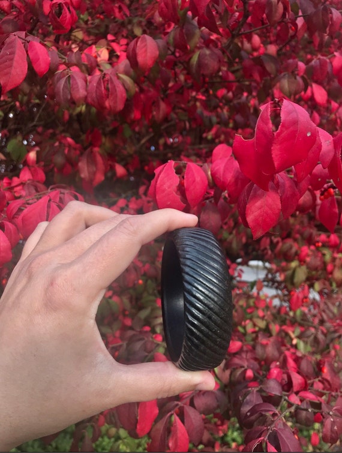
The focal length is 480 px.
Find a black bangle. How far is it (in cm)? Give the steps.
Pixel: (196, 299)
Edges: (191, 228), (200, 368)
Apparent size = √((200 - 191)² + (368 - 228)²) = 140 px
True size ≈ 8.7 cm
Distance from the camera = focal length × true size / apparent size = 480 × 8.7 / 140 = 29.8 cm
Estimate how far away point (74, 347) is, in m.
0.280
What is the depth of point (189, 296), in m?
0.284
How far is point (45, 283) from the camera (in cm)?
28.5
